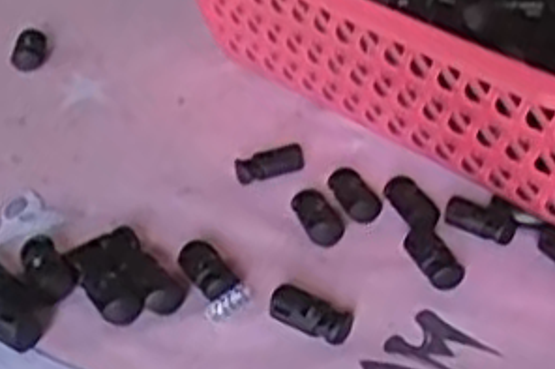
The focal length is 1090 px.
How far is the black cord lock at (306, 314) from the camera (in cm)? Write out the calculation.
Edge pixels: (271, 295), (350, 332)
Real size: about 2.9 cm
Size in pixels = sqrt((350 - 271)^2 + (332 - 295)^2) = 87 px
Distance from the camera = focal length * real size / size in pixels = 1090 * 2.9 / 87 = 36.3 cm
